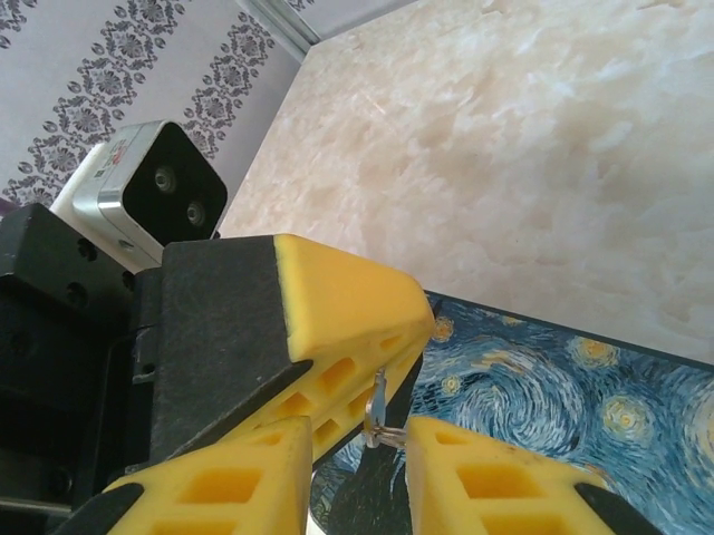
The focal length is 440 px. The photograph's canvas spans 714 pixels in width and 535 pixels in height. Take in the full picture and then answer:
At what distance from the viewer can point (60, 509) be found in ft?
0.296

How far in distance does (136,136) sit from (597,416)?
0.604ft

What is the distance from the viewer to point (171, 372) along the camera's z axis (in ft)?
0.304

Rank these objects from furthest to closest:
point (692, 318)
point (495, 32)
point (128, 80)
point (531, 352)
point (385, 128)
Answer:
1. point (128, 80)
2. point (385, 128)
3. point (495, 32)
4. point (692, 318)
5. point (531, 352)

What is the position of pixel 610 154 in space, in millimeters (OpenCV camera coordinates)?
(158, -74, 271)

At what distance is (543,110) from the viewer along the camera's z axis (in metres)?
0.322

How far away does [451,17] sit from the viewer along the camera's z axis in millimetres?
456

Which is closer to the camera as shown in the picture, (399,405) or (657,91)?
(399,405)

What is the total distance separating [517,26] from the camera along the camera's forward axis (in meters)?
0.380

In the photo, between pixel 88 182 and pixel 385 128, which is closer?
pixel 88 182

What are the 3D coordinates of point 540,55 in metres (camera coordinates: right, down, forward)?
(0.146, -0.173, 0.347)

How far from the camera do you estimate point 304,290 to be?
0.095m

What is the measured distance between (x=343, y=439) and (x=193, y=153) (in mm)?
113

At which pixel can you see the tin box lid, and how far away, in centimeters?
(580,390), 15.9 centimeters

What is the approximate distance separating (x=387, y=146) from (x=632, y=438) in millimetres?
351

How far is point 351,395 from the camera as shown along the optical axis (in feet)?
0.348

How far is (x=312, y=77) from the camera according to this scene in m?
0.635

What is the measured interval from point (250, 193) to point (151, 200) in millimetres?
486
